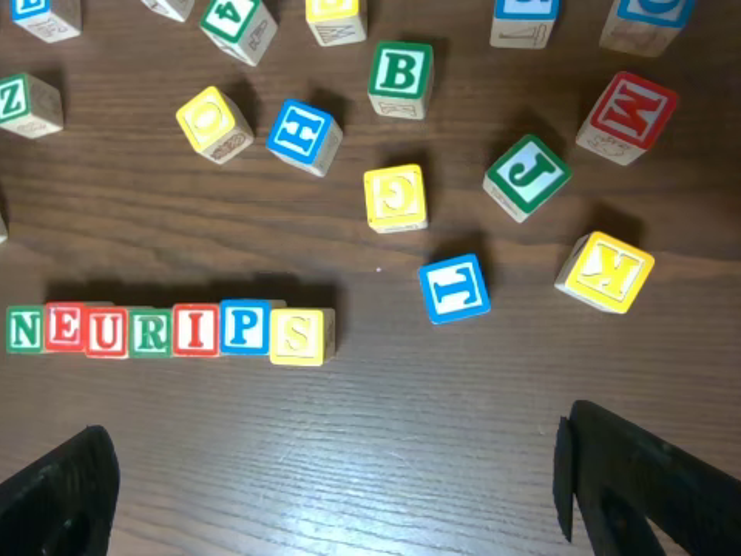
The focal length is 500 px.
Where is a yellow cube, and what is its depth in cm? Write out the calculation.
Pixel: (304, 345)
Endpoints: (302, 309), (302, 365)
Span in pixels = 365 - 309 = 56 px
Physical span ≈ 3.0 cm
Distance from the camera = focal length · physical span / span in pixels = 500 · 3.0 / 56 = 26.8 cm
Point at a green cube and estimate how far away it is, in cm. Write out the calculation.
Pixel: (527, 176)
Endpoints: (504, 156), (547, 199)
Span in pixels = √((547 - 504)² + (199 - 156)²) = 61 px
Physical span ≈ 2.9 cm
Distance from the camera = focal length · physical span / span in pixels = 500 · 2.9 / 61 = 23.8 cm
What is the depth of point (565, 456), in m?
0.094
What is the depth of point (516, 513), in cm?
26.8
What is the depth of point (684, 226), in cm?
25.4
